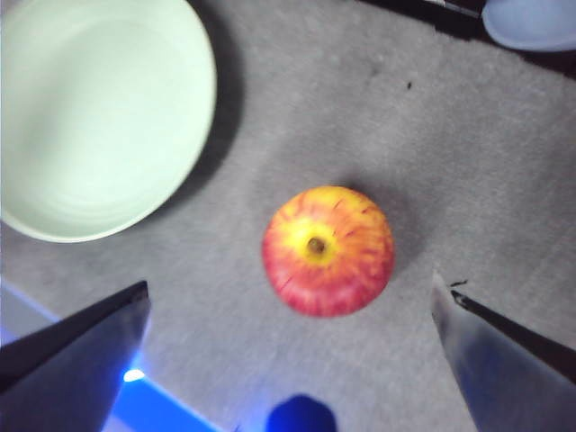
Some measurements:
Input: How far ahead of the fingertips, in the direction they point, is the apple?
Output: 2.8 inches.
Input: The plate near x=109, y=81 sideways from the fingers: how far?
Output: Left 5.6 inches.
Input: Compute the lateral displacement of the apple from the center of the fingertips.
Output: Right 0.7 inches.
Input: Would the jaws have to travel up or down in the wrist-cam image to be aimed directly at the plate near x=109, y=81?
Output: Up.
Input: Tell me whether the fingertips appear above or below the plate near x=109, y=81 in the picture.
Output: Below.
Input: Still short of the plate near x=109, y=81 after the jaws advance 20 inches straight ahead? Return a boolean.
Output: False
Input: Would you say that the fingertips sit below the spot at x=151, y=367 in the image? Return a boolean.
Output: False.
